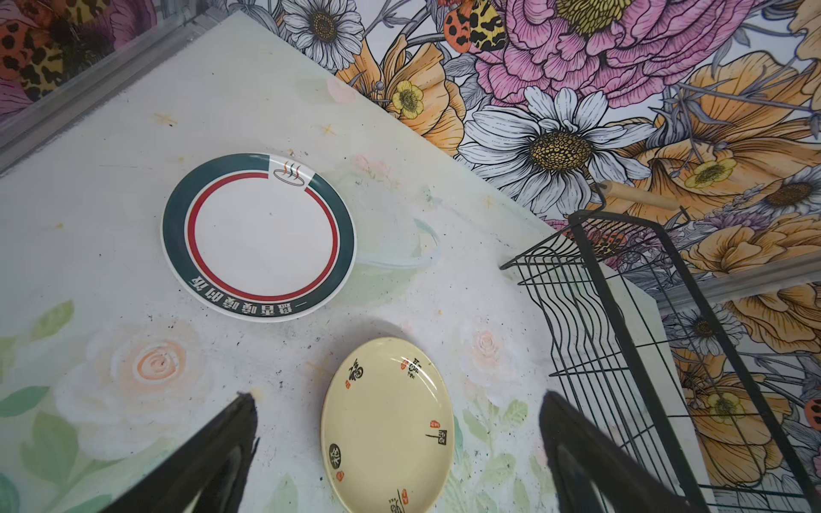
(1) Across the image, toward the white plate located at (x=259, y=235), which way does the cream plate located at (x=386, y=426) need to go? Left or right?
(a) right
(b) left
Solution: (b) left
(2) The white plate located at (x=259, y=235) is the goal: which vertical direction on screen gets the cream plate located at (x=386, y=426) there?
(a) up
(b) down
Solution: (a) up
